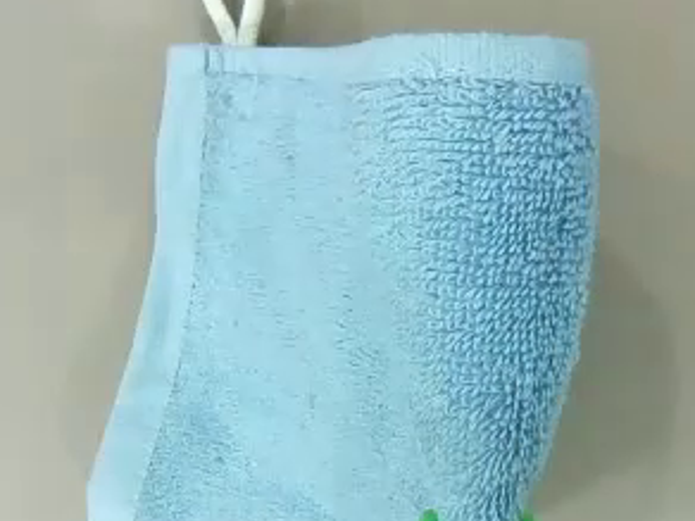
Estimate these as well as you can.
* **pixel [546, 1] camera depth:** 24.0 cm
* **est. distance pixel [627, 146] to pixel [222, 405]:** 13.7 cm
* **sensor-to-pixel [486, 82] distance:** 12.8 cm
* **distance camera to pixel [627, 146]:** 24.3 cm
